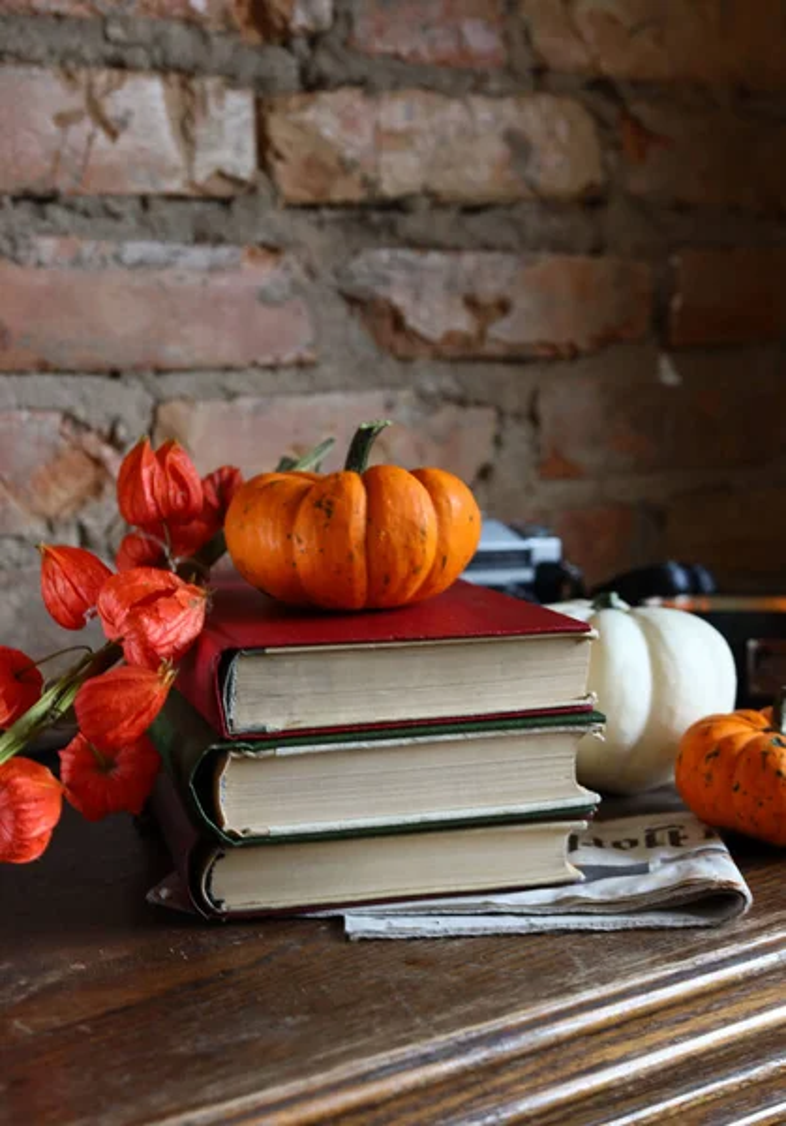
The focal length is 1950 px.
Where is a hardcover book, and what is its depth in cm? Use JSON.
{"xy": [376, 776], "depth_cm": 68.2}
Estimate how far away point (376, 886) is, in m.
0.69
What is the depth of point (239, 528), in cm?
71.2
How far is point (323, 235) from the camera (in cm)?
100.9
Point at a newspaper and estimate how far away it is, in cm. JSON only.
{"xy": [604, 896], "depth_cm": 68.6}
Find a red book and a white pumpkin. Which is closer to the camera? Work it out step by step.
Red book: at (379, 663), depth ≈ 67.5 cm
White pumpkin: at (648, 689), depth ≈ 78.6 cm
Comparison: 67.5 < 78.6
Closer: red book
